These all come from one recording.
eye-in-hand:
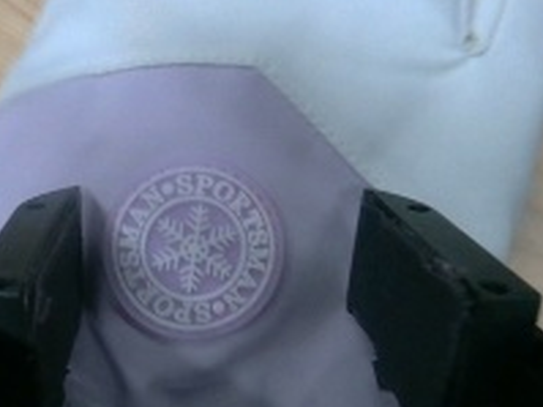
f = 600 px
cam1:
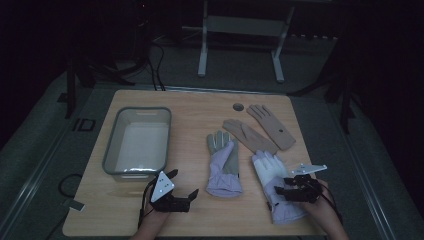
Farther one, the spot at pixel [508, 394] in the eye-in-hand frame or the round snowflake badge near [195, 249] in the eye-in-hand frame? round snowflake badge near [195, 249] in the eye-in-hand frame
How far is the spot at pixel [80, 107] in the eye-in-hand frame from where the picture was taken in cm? 11.0
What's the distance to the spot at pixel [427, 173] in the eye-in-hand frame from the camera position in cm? 11.5
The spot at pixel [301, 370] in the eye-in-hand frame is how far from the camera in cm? 9.9
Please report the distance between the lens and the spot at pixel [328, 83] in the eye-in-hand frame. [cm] 13.2
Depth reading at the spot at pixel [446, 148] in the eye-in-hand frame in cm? 11.7
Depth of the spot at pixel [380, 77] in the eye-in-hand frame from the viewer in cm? 13.5
